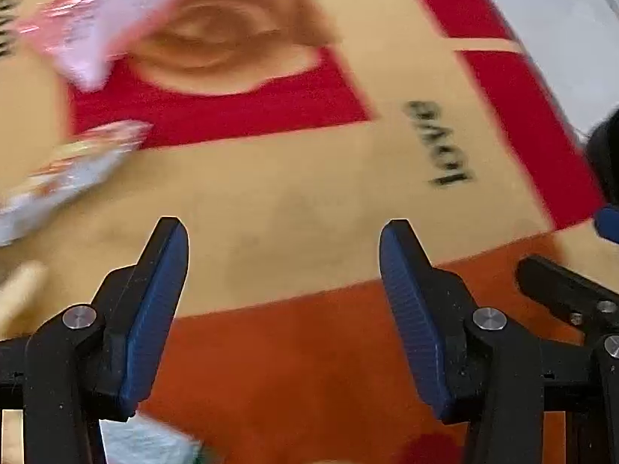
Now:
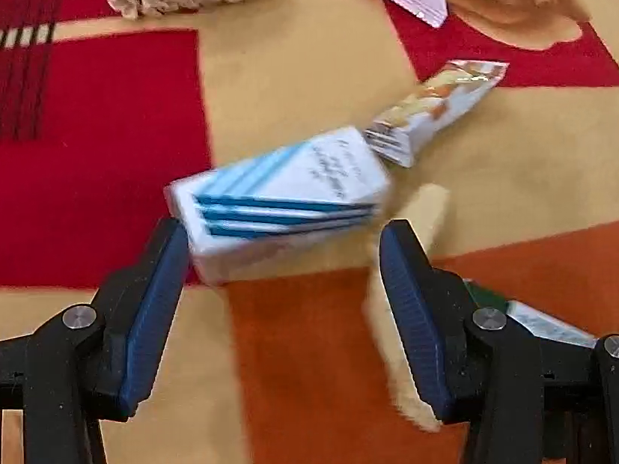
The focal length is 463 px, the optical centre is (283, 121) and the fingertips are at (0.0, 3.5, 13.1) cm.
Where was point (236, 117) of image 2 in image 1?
out of view
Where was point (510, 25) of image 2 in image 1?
[210, 67]
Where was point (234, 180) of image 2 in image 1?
out of view
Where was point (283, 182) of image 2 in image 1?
out of view
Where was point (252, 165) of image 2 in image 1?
out of view
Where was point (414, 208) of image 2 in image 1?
[9, 286]
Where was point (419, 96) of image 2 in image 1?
[40, 172]
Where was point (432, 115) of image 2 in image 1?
[37, 193]
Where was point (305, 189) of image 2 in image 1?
out of view
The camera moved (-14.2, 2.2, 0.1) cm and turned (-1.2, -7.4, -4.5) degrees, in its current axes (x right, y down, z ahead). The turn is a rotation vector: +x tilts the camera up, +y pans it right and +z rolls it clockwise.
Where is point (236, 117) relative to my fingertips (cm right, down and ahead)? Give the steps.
Match in image 1: out of view, so can't triangulate
Depth by eye ≈ 19.5 cm
Right of the camera = (x - centre x) * depth / focal length = (236 - 283) * 19.5 / 463 = -2.0 cm
Down from the camera = (y - centre y) * depth / focal length = (117 - 121) * 19.5 / 463 = -0.2 cm
From the fingertips = (right, down, depth) - fingertips = (-2.0, -0.2, 19.5) - (0.0, 3.5, 13.1) = (-2.0, -3.7, 6.4) cm
Between the fingers? no
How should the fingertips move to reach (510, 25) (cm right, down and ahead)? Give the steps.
Match in image 1: (210, 67)
Lens distortion: too large to triangulate
Depth by eye ≈ 24.7 cm
Right of the camera ≈ 13.5 cm
Down from the camera ≈ -5.7 cm
From the fingertips = (right, down, depth) - fingertips = (13.5, -5.7, 24.7) - (0.0, 3.5, 13.1) = (13.5, -9.2, 11.6) cm
Between the fingers? no
